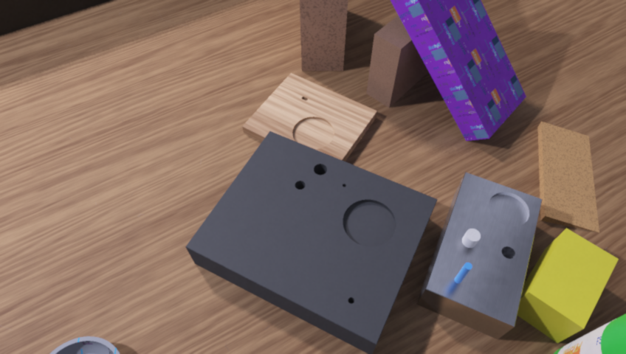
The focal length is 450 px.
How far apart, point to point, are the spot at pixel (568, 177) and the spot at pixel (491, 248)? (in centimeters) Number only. 17.3
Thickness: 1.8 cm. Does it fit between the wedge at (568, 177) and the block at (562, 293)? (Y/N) Y
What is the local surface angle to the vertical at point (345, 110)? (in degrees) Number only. 90
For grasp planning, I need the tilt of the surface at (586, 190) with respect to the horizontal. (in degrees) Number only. 10
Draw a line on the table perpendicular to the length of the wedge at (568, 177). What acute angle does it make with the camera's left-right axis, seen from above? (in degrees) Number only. 14
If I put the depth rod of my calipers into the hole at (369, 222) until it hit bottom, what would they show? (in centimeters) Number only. 0.5
